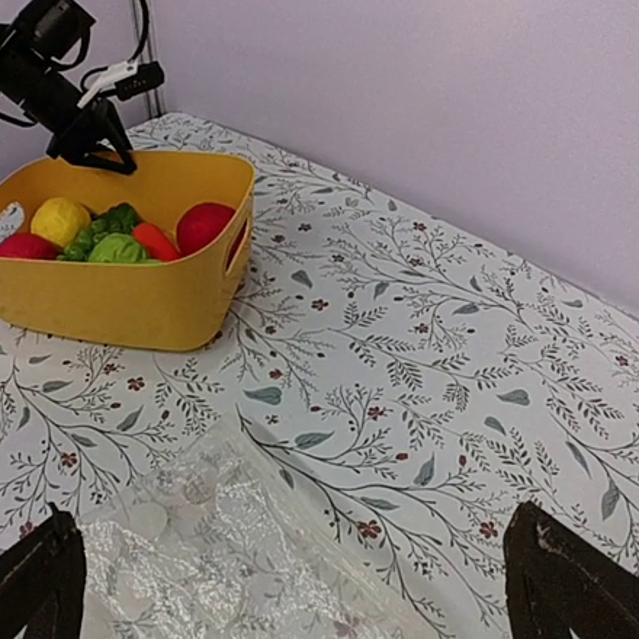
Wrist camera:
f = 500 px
**Question:** Say left or right: where is the bumpy green vegetable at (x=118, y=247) relative to the gripper in the picture?
**Answer:** Left

**Question:** Is the Euclidean distance from the gripper fingertips to the basket at (x=170, y=305) greater than 24 in? Answer yes or no.
**Answer:** No

